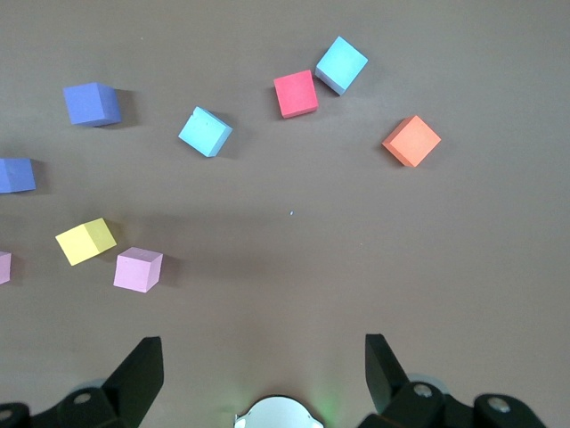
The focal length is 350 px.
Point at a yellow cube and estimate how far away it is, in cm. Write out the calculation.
Location: (87, 240)
Opposite edges: (78, 226), (93, 256)
Size in pixels = sqrt((93 - 78)^2 + (256 - 226)^2) = 34 px
Actual size: about 6.0 cm
Distance from the camera = focal length * actual size / size in pixels = 350 * 6.0 / 34 = 61.8 cm
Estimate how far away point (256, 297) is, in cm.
68.8
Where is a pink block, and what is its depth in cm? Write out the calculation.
Location: (137, 274)
Opposite edges: (117, 265), (159, 274)
Size in pixels = sqrt((159 - 117)^2 + (274 - 265)^2) = 43 px
Actual size: about 7.9 cm
Distance from the camera = focal length * actual size / size in pixels = 350 * 7.9 / 43 = 64.3 cm
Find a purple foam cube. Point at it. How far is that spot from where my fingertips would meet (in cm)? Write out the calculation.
Where the fingertips would meet: pixel (264, 341), depth: about 16.4 cm
Purple foam cube: pixel (92, 102), depth: about 57.5 cm
Forward = object depth - fingertip depth = 57.5 - 16.4 = 41.1 cm
Right of the fingertips: about -31.7 cm
Down from the fingertips: about -24.9 cm
Total distance = sqrt(forward^2 + right^2 + down^2) = sqrt(41.1^2 + (-31.7)^2 + (-24.9)^2) = 57.6 cm
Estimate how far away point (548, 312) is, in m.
0.67
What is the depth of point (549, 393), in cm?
69.8
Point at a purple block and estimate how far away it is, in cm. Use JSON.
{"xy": [4, 256], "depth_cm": 67.5}
